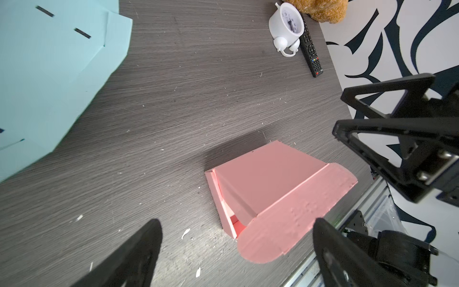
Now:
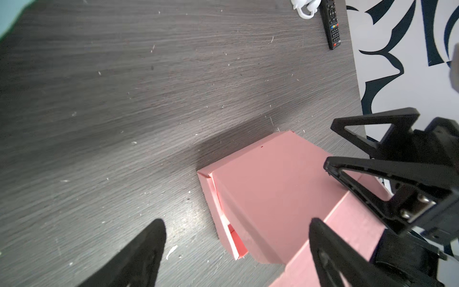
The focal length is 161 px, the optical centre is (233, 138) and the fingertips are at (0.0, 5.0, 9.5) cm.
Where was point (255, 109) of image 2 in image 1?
[250, 126]
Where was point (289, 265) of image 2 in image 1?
[260, 214]
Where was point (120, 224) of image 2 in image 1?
[150, 206]
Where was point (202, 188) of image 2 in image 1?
[209, 185]
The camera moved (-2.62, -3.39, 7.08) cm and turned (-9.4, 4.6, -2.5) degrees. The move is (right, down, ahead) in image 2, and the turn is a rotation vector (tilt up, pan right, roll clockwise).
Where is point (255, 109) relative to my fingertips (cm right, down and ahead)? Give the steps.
Same point in image 1: (250, 126)
Lens distortion: small
Without the rotation = (250, 126) rotated by (9.4, -4.6, 2.5) degrees = (238, 99)
Shift in x = 238 - 255 = -17 px
Pixels from centre = 238 - 233 = 5 px
Depth = (focal length × move right - pixels from centre × move ahead) / shift = (161 × (-2.62) - 5 × 7.08) / (-17) = (-421.82 - 35.4) / (-17) = -457.22 / (-17) = 26.9 cm
Right of the camera ≈ 3.7 cm
Down from the camera ≈ -4.4 cm
Offset = (right, down, depth) - fingertips = (3.7, -4.4, 26.9) - (0.0, 5.0, 9.5) = (3.7, -9.4, 17.4) cm
Between the fingers? no
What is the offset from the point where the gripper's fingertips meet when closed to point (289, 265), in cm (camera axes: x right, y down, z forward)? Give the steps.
Same point in image 1: (260, 214)
Lens distortion: small
Without the rotation = (260, 214) rotated by (9.4, -4.6, 2.5) degrees = (243, 184)
Shift in y = 184 - 265 = -81 px
Pixels from centre = 184 - 138 = 46 px
Depth = (focal length × move down - pixels from centre × move ahead) / shift = (161 × (-3.39) - 46 × 7.08) / (-81) = (-545.79 - 325.68) / (-81) = -871.47 / (-81) = 10.8 cm
Right of the camera ≈ 3.7 cm
Down from the camera ≈ 8.0 cm
Offset = (right, down, depth) - fingertips = (3.7, 8.0, 10.8) - (0.0, 5.0, 9.5) = (3.7, 3.0, 1.3) cm
Between the fingers? no
